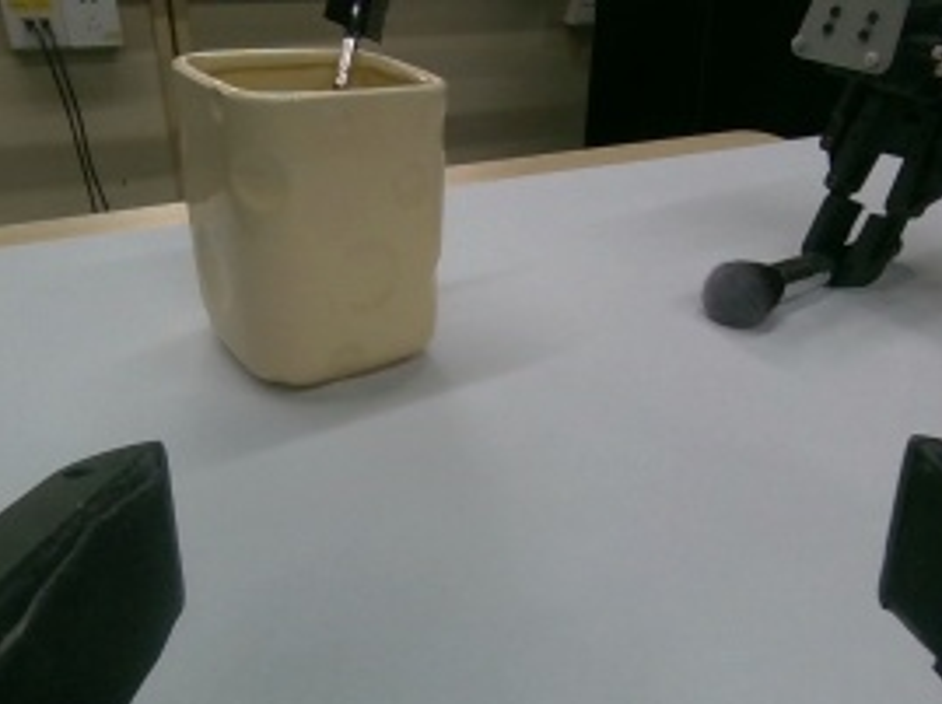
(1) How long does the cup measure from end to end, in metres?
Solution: 0.135
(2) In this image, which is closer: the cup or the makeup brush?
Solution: cup
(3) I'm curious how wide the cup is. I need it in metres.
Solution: 0.093
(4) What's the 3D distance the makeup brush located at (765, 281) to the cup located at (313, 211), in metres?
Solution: 0.213
